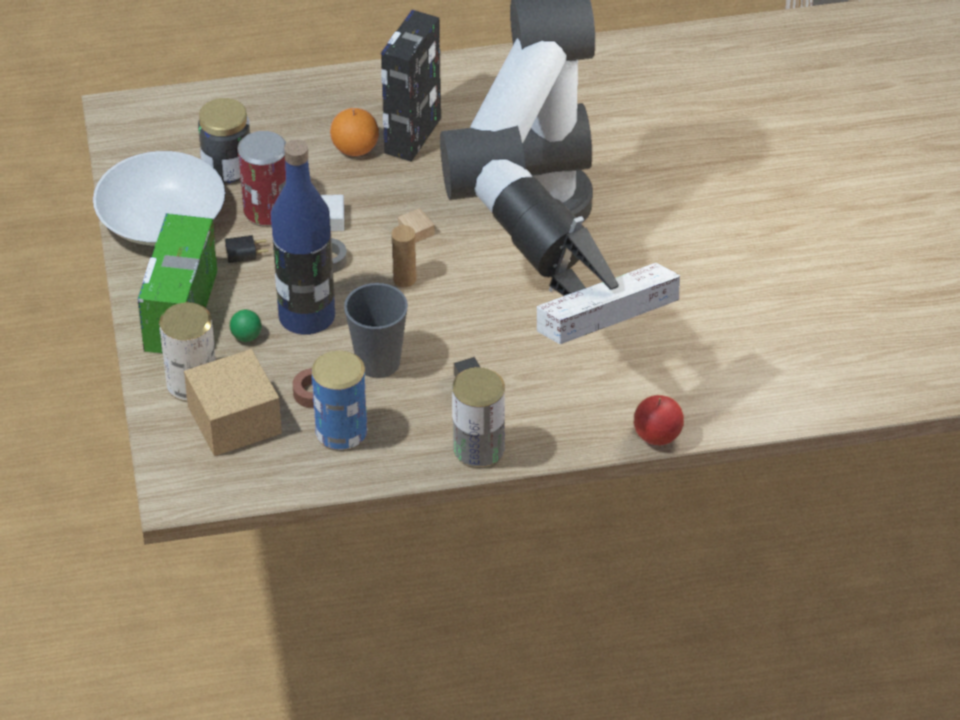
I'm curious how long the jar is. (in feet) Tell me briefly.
0.4 feet.

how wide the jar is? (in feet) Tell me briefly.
roughly 0.2 feet

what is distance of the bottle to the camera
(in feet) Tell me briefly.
Close to 12.9 feet.

